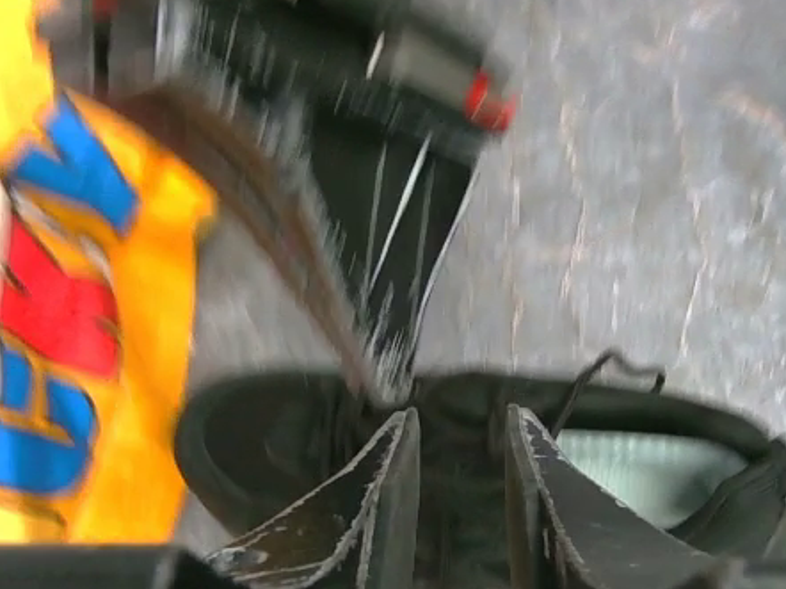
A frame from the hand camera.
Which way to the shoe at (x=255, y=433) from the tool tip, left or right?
Left!

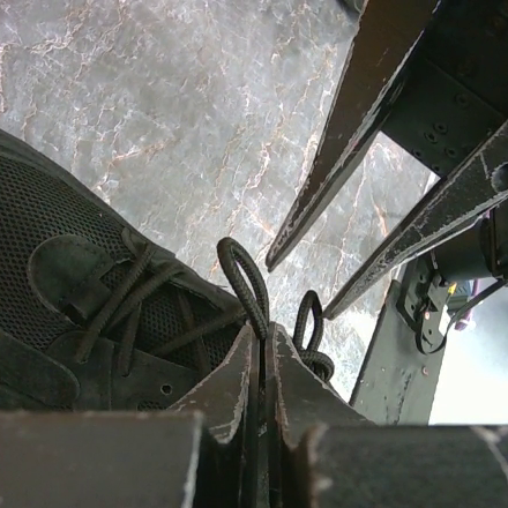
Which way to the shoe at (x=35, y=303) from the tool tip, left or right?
Left!

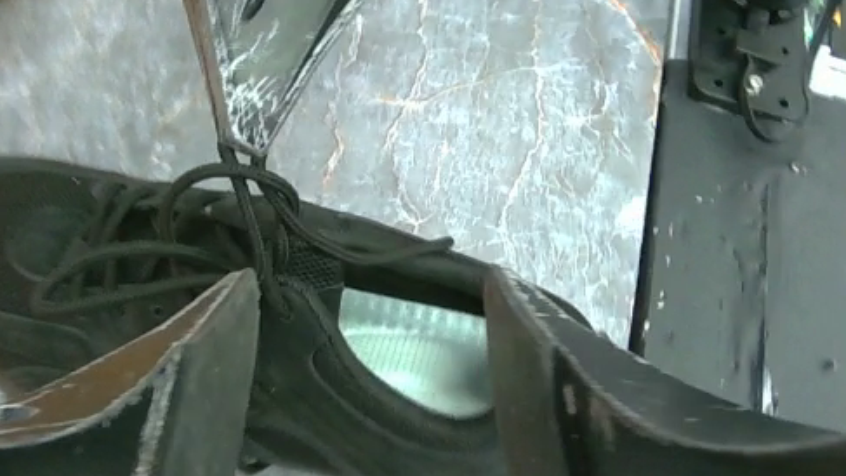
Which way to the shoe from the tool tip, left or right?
Left!

